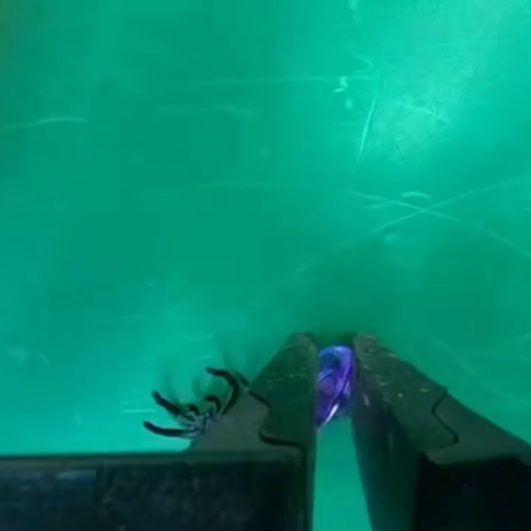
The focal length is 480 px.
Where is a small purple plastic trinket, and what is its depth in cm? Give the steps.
Location: (332, 379)
Endpoints: (335, 345), (335, 416)
Apparent size = 416 − 345 = 71 px
Physical size ≈ 1.5 cm
Distance = focal length × physical size / apparent size = 480 × 1.5 / 71 = 10.1 cm
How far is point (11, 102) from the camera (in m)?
0.081
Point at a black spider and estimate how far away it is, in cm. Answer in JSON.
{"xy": [193, 413], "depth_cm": 10.1}
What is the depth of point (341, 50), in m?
0.082
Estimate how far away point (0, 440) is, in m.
0.101
